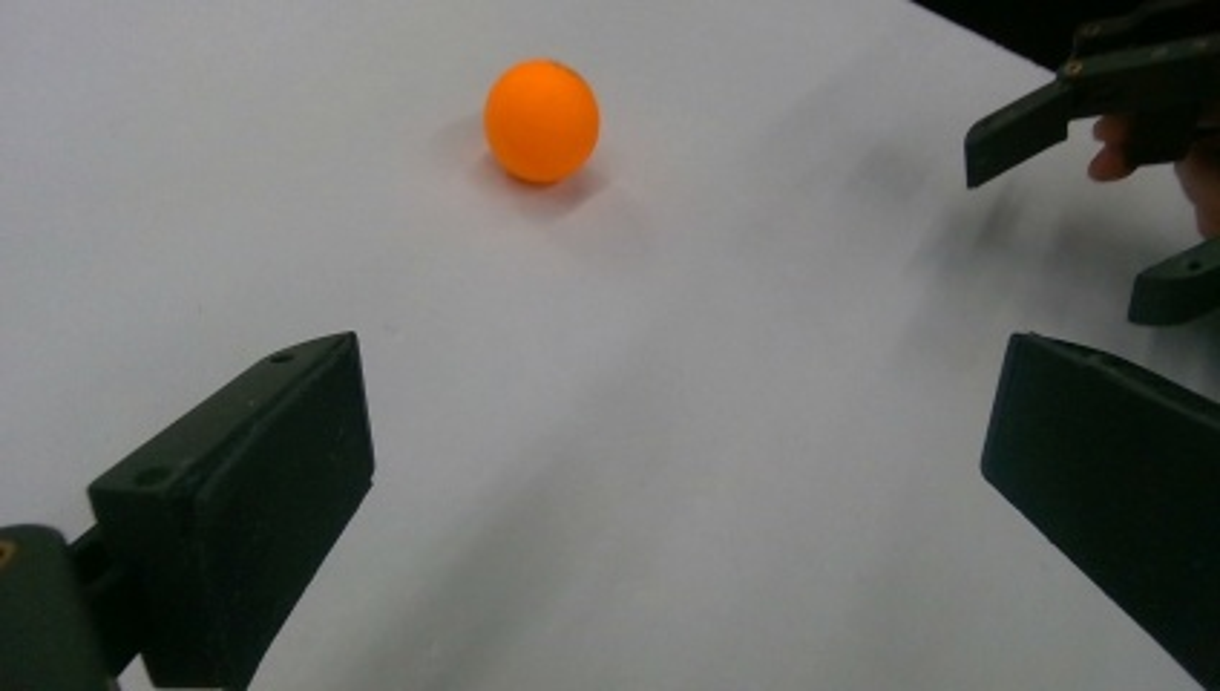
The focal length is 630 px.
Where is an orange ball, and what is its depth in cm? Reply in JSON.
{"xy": [539, 110], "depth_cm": 20.2}
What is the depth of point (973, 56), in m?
0.369
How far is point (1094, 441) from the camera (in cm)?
7.6
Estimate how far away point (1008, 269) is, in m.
0.261
